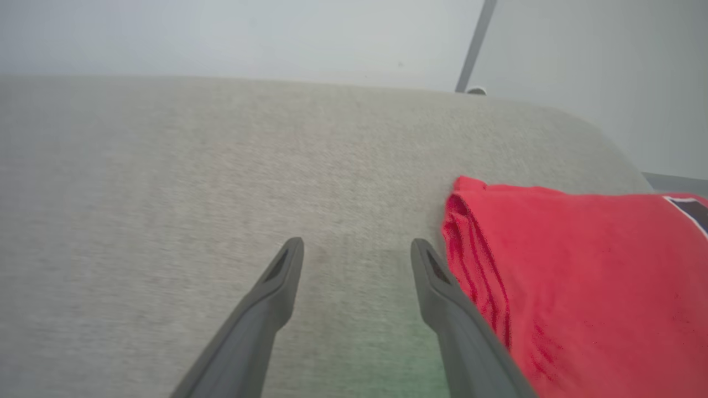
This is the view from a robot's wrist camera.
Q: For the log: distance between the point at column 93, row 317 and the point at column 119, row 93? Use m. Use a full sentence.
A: Measured point to point, the point at column 93, row 317 and the point at column 119, row 93 are 0.253 metres apart.
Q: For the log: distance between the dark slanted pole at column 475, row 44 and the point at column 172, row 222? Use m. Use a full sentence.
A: Measured point to point, the dark slanted pole at column 475, row 44 and the point at column 172, row 222 are 0.480 metres apart.
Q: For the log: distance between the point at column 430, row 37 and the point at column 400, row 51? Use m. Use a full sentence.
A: Measured point to point, the point at column 430, row 37 and the point at column 400, row 51 are 0.049 metres apart.
